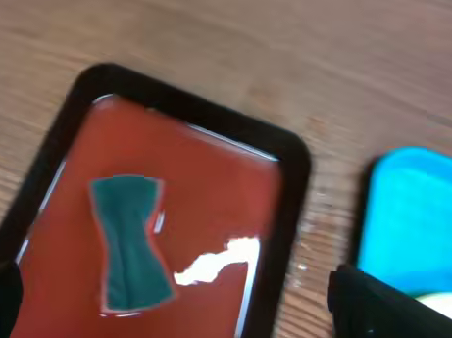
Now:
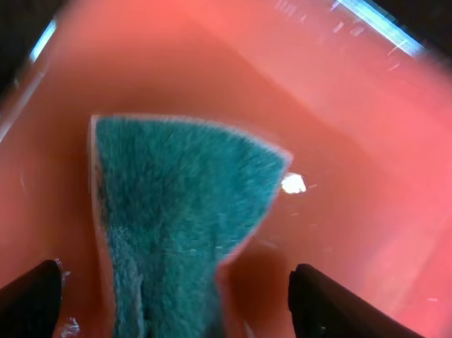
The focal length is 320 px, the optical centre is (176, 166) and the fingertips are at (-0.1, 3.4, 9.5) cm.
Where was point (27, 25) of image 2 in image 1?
[52, 169]
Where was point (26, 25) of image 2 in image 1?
[52, 169]
